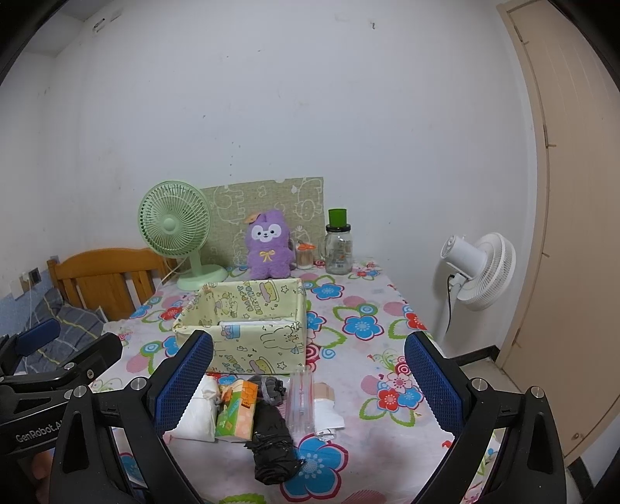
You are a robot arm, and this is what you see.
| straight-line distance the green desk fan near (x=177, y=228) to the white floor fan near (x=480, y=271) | 927 millimeters |
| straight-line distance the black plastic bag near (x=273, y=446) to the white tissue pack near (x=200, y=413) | 100 millimeters |
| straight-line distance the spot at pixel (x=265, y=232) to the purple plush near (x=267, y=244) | 42 millimeters |
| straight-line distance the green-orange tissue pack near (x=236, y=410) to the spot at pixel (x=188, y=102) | 887 millimeters |
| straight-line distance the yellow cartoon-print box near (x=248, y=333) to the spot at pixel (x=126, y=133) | 916 millimeters |
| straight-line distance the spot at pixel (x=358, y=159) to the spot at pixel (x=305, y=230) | 296 millimeters |
